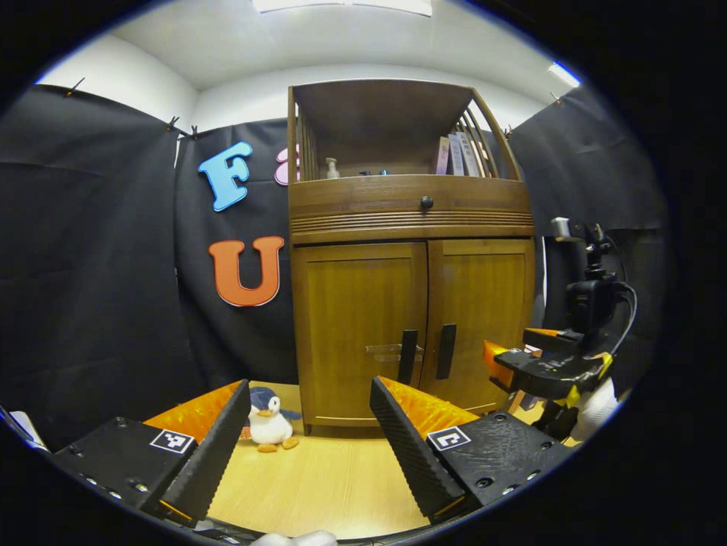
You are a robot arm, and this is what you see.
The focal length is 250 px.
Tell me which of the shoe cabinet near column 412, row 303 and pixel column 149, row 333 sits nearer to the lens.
the shoe cabinet near column 412, row 303
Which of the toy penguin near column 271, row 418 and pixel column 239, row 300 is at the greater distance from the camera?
pixel column 239, row 300
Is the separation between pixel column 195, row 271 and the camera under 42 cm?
no
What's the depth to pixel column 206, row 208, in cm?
80.1 cm
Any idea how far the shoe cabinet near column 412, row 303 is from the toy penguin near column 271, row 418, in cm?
44.2 cm
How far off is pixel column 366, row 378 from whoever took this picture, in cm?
48.2 cm
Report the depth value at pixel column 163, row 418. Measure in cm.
6.3 cm
